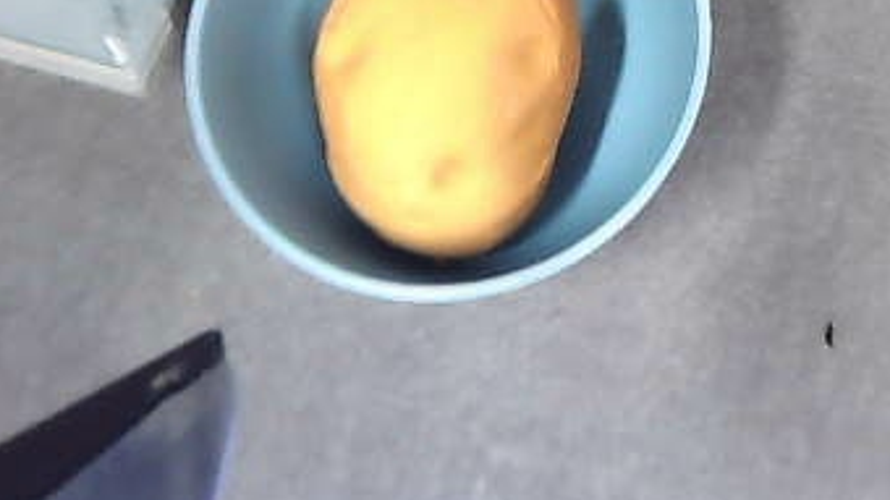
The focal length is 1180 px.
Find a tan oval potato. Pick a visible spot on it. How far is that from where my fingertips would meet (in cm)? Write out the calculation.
Where the fingertips would meet: pixel (580, 362), depth ~ 13.4 cm
Tan oval potato: pixel (446, 45), depth ~ 26.6 cm
Forward = object depth - fingertip depth = 26.6 - 13.4 = 13.2 cm
Right of the fingertips ~ -3.0 cm
Down from the fingertips ~ -4.6 cm
Total distance = sqrt(forward**2 + right**2 + down**2) = sqrt(13.2**2 + (-3.0)**2 + (-4.6)**2) = 14.3 cm
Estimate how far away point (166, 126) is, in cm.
33.3
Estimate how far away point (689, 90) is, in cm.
26.5
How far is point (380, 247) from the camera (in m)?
0.292
